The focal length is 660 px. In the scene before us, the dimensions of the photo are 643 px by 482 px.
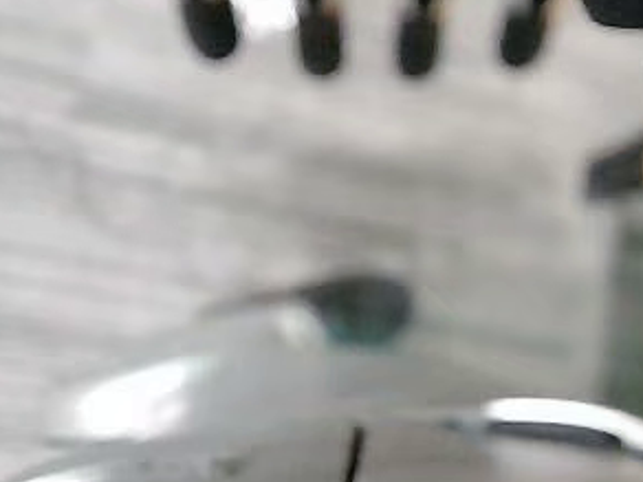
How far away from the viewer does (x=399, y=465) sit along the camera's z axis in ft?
0.34

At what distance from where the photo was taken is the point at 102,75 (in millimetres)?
530

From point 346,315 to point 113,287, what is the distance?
0.18 meters

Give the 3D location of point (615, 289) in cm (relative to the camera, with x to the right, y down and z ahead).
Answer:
(26.3, 4.3, 58.5)

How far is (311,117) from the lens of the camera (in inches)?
21.85

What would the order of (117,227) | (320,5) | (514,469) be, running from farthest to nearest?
1. (117,227)
2. (320,5)
3. (514,469)

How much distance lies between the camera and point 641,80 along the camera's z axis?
0.62 metres

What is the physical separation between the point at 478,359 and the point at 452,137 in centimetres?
19.2

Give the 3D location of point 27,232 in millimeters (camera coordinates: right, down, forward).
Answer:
(-223, -8, 509)

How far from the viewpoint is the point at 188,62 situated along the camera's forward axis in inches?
21.35

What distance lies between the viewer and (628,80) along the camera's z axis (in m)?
0.62

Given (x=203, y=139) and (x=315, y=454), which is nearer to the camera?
(x=315, y=454)

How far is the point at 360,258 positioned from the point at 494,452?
437mm

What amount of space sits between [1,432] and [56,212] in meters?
0.16

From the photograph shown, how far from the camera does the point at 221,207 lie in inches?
20.99

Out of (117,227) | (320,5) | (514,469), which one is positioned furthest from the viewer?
(117,227)

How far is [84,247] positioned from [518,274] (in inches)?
14.09

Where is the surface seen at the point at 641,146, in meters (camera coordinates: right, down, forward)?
(0.270, -0.080, 0.545)

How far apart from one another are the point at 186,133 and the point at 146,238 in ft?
0.30

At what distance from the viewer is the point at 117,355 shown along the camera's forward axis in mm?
508

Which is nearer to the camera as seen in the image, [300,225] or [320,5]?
[320,5]

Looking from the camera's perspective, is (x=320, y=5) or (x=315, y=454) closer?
(x=315, y=454)

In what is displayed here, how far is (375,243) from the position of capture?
1.806ft
